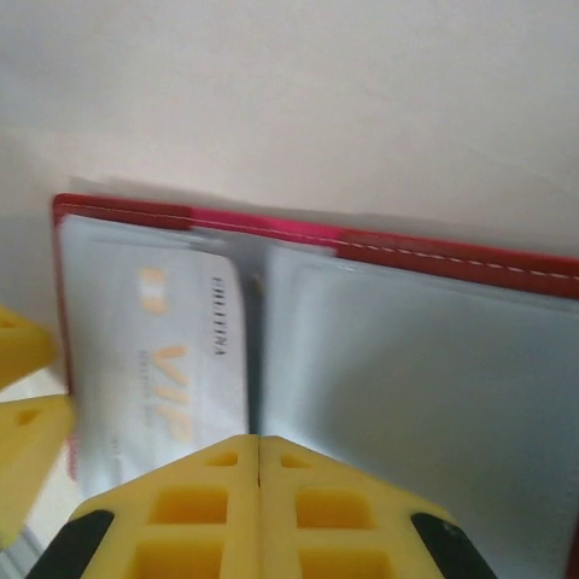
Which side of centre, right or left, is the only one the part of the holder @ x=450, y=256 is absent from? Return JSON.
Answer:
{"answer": "left"}
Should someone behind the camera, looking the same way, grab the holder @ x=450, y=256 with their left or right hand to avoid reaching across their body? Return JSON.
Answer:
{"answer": "right"}
